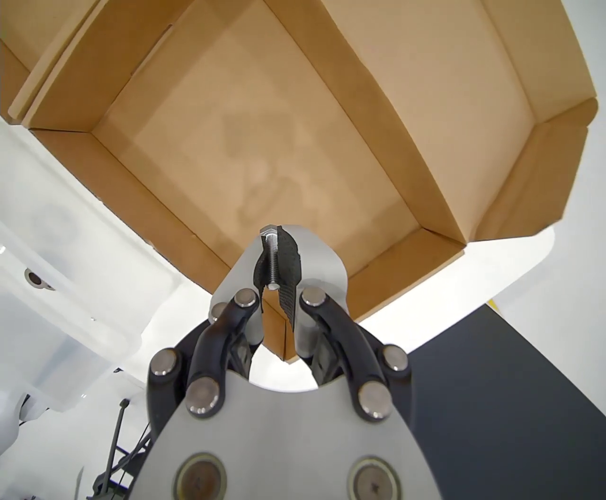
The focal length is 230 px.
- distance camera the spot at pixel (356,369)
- approximately 6.3 cm
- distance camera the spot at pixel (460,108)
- approximately 18.3 cm
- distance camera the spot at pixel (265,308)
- approximately 27.6 cm
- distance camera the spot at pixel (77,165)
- approximately 18.2 cm
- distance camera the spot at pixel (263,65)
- approximately 19.8 cm
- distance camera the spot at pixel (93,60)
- approximately 15.9 cm
